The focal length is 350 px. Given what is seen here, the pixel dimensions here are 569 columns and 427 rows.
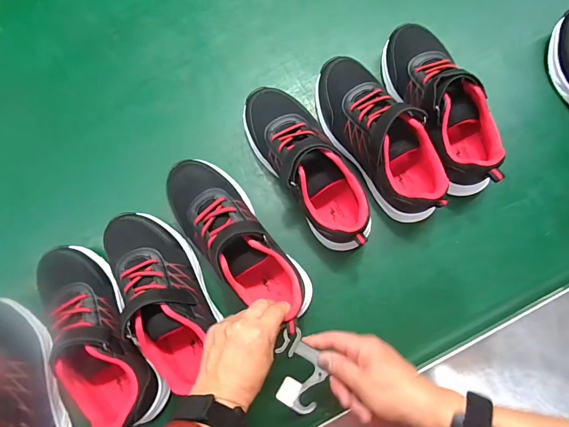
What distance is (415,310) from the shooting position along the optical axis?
0.448m

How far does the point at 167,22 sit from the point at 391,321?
53.4 centimetres

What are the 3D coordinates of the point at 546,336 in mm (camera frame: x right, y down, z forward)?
(319, 149, 416)

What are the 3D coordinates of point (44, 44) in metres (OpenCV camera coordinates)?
(-0.372, -0.262, 0.562)

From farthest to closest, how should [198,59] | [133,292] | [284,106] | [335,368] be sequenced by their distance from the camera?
[198,59], [284,106], [133,292], [335,368]

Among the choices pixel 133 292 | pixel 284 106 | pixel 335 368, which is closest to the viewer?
pixel 335 368

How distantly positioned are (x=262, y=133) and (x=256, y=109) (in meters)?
0.034

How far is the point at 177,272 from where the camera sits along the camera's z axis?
43.0cm

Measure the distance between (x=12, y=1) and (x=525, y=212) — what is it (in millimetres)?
823

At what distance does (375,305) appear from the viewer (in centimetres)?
45.1

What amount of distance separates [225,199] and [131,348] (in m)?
0.207

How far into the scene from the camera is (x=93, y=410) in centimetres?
39.7

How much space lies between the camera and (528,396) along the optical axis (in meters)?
0.400

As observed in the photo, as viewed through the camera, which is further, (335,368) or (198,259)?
(198,259)

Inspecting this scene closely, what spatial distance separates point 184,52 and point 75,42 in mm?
181

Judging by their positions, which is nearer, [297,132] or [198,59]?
[297,132]

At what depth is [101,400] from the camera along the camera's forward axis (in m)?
0.418

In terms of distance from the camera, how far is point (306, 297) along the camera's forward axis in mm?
445

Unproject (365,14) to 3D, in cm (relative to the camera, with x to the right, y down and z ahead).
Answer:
(12.1, -29.7, 53.0)

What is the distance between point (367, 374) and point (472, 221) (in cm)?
26.5

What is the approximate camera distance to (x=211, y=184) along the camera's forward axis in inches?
16.92

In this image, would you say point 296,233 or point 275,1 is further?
point 275,1

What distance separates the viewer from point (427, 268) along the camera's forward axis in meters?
0.461
